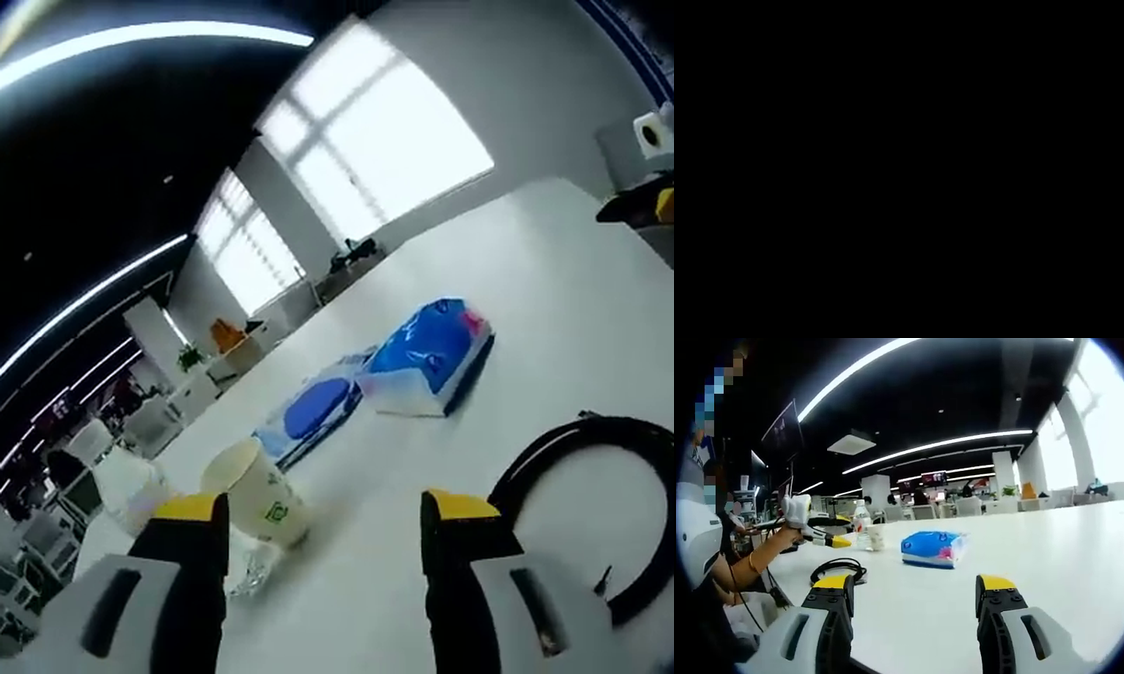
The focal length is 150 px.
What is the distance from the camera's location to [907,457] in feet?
17.605

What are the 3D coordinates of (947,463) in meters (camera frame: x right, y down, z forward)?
(1.721, -1.546, 5.331)

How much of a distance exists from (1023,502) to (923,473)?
3601 mm

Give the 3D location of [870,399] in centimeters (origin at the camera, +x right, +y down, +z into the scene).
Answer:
(-64.3, -213.4, 254.4)

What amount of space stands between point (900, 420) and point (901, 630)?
4008 mm

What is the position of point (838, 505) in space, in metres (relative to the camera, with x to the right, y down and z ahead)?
(-2.356, -0.045, 5.613)

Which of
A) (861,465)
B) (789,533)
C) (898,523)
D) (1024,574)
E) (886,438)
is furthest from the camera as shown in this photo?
(861,465)

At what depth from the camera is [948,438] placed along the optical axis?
437.3 centimetres

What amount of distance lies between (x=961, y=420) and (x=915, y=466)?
258.1cm

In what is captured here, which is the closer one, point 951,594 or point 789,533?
point 951,594

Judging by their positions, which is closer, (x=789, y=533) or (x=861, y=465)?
(x=789, y=533)

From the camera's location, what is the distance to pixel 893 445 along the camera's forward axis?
4.720 m

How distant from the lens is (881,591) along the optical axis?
0.242 meters

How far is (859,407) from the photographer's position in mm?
2747

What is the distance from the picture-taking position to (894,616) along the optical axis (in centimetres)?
16.9

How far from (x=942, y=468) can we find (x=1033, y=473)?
3.362m

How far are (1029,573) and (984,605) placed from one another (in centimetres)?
22.7

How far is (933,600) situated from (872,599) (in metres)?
0.098

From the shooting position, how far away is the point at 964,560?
328 millimetres

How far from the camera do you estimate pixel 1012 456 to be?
472.9 centimetres

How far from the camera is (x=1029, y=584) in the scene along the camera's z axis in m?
0.156

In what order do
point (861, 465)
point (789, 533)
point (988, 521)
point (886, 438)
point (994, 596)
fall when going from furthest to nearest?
point (861, 465), point (886, 438), point (988, 521), point (789, 533), point (994, 596)

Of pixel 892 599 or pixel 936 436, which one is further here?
pixel 936 436
